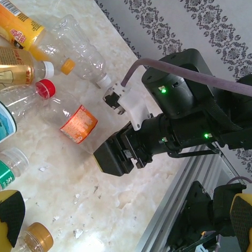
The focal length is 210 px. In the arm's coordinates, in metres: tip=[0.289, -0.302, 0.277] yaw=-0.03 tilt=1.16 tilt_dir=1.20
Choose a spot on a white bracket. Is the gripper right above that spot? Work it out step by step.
White bracket: pixel (129, 100)
Where the gripper would land: (2, 240)
Gap right in the image ≈ 0.088 m
Gap up in the image ≈ 0.180 m
Image right, in the arm's axes = (cos(yaw), sin(yaw)) = (cos(-0.03), sin(-0.03)) = (1.000, -0.030)
Image up, in the arm's axes = (-sin(yaw), cos(yaw)) = (0.030, 1.000)
Move = gap right × image right + gap up × image up = 0.088 × (1.000, -0.030) + 0.180 × (0.030, 1.000) = (0.093, 0.177) m
New position = tip + move = (0.289, -0.302) + (0.093, 0.177) = (0.382, -0.125) m
Length of the move = √(0.093² + 0.177²) = 0.200 m
Lined up (within 0.02 m)? 0.200 ≥ 0.02, so no
